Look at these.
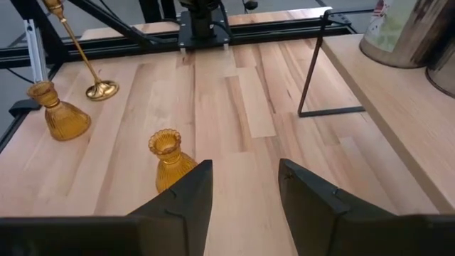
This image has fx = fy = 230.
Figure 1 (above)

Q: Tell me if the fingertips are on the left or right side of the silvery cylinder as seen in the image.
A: Left
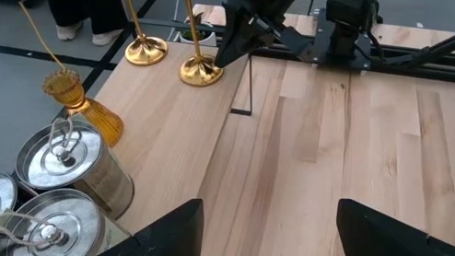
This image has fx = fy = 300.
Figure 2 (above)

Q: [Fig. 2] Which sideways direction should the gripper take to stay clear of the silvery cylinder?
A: Right
